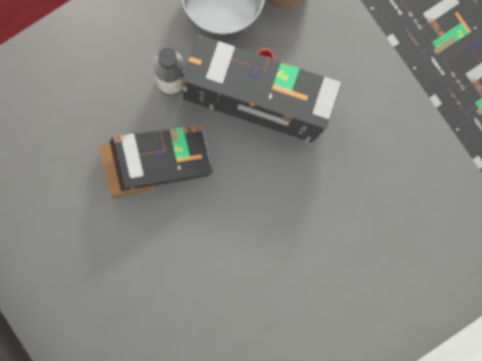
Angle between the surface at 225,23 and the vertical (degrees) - 90°
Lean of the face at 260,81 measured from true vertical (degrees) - 90°
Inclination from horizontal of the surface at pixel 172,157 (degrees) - 23°
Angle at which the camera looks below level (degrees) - 81°
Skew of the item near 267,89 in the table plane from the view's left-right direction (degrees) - 18°
